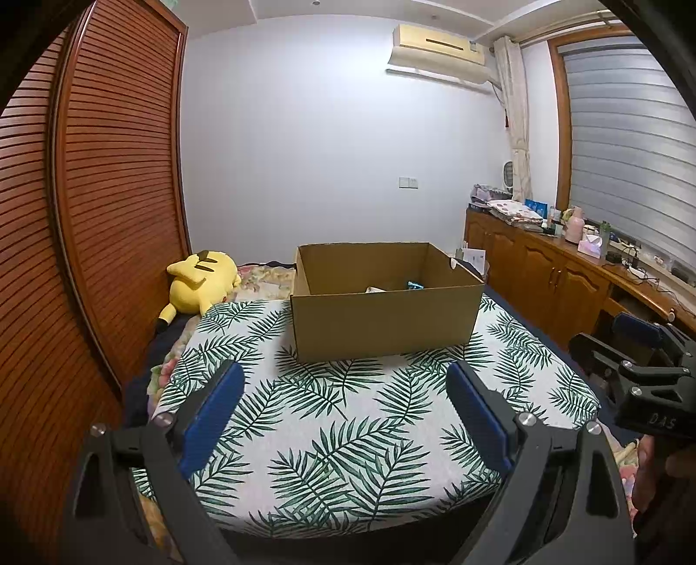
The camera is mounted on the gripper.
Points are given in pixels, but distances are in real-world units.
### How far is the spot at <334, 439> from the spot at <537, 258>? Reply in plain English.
It comes to 1719 mm.

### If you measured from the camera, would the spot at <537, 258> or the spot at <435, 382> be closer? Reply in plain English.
That would be the spot at <435, 382>.

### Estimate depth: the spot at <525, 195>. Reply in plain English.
Somewhere near 1741 mm.

